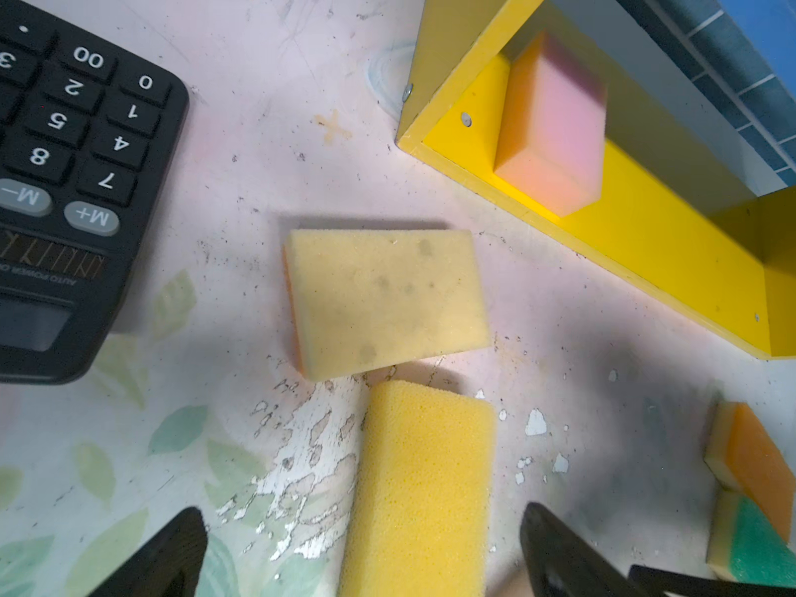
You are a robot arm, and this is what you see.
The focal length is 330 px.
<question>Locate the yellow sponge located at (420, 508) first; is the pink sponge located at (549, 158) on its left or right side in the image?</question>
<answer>right</answer>
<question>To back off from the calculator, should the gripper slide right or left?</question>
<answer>right</answer>
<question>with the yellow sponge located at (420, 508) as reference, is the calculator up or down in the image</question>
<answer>up</answer>
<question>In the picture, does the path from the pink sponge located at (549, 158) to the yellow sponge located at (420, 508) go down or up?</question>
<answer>down</answer>
